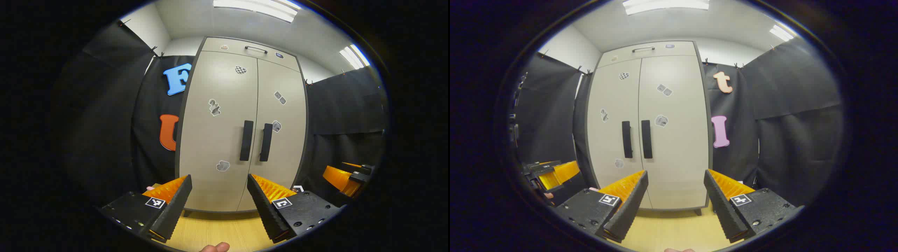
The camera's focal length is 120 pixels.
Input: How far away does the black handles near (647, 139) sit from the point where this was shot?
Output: Roughly 36.3 centimetres from the viewpoint.
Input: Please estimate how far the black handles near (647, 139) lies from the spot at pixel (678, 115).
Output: About 14.6 centimetres, straight-line.
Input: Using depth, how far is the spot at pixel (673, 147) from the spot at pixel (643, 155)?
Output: About 11.0 centimetres.
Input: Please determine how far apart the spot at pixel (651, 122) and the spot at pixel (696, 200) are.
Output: It comes to 43.3 centimetres.
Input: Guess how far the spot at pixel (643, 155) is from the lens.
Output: Roughly 36.3 centimetres from the viewpoint.
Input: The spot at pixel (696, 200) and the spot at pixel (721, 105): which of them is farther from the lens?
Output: The spot at pixel (721, 105) is the farther one.
